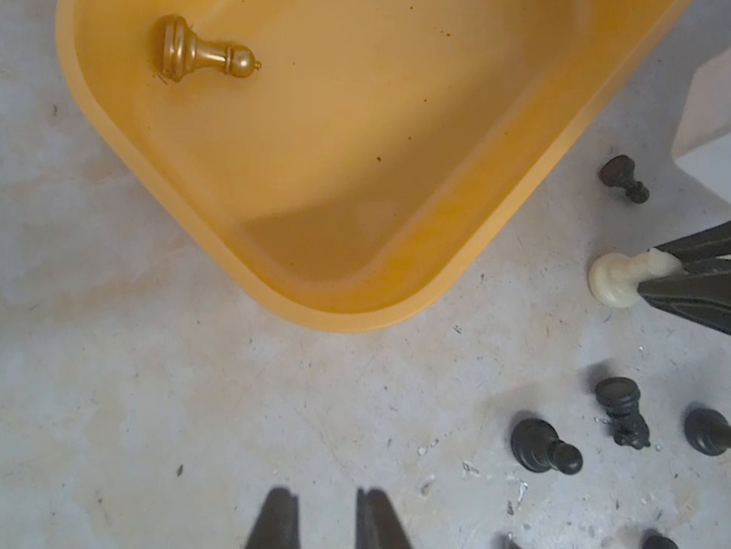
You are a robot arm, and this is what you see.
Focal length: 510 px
Given a maximum fingertip travel of 3 in, is the gold pawn at (187, 54) out of reach of the gripper? Write 1 for yes and 0 for no.
Answer: 1
Without touching the camera, which way should the black pawn at (538, 446) be moved sideways so that it's centred horizontally in the frame?
Answer: left
To reach the black pawn at (538, 446), which vertical direction in the picture must the gold pawn at (187, 54) travel?
Answer: down
